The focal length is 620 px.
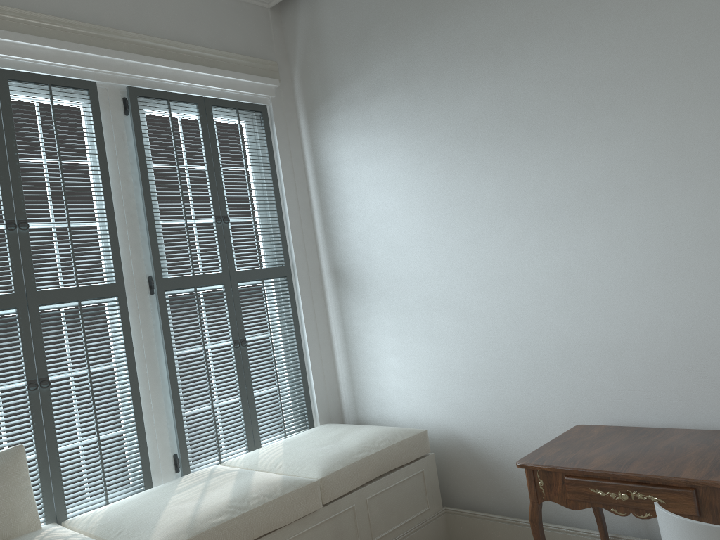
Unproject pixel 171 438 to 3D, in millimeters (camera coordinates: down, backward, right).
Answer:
(826, -3058, -922)

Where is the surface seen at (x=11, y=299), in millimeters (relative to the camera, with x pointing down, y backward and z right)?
(120, -2571, -1436)

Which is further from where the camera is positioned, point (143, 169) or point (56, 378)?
point (143, 169)

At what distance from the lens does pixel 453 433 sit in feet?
10.7

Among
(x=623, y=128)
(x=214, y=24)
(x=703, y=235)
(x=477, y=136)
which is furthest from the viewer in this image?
(x=214, y=24)

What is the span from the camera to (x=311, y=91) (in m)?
3.77

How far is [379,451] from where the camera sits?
293 centimetres

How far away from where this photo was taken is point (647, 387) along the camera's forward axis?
256cm

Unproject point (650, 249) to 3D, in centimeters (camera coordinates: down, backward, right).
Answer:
(-8, -251, 117)

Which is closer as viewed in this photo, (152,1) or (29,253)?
(29,253)

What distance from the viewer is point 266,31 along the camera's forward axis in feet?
12.5

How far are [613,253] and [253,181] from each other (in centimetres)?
203

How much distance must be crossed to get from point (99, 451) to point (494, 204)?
212 cm

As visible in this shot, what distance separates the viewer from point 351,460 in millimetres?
2824

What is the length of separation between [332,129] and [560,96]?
1.41m

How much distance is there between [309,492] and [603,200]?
1726 mm

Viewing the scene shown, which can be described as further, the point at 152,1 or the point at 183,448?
the point at 152,1

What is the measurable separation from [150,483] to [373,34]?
8.37 ft

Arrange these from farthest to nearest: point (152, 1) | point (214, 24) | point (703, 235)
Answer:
1. point (214, 24)
2. point (152, 1)
3. point (703, 235)

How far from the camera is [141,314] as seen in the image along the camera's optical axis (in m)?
3.03

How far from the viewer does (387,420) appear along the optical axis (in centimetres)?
356

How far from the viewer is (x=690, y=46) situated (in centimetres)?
234

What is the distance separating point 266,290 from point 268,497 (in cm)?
133
